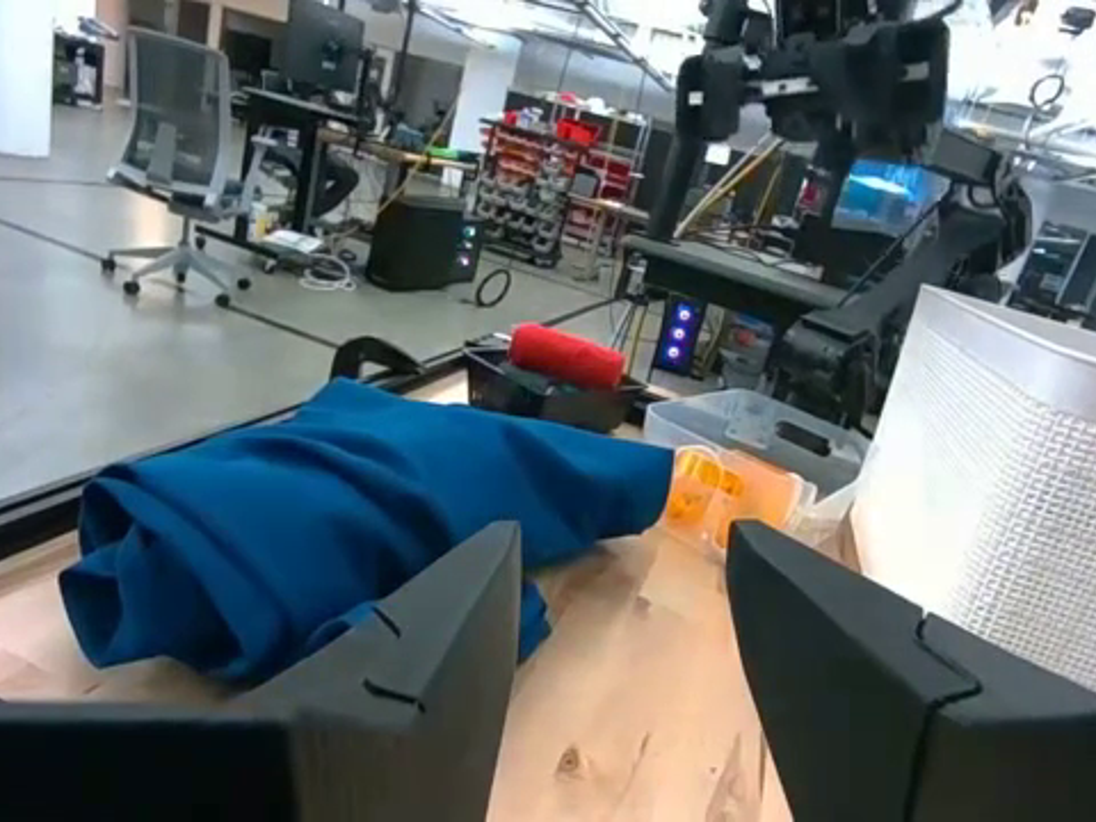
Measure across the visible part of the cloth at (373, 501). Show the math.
Real size ~ 28.1 cm
Opposite edges: (68, 617), (568, 429)
Size in the image = sqrt((568 - 68)**2 + (617 - 429)**2) = 534 px
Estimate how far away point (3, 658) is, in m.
0.29
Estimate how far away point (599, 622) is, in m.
0.42
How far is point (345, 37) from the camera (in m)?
4.13
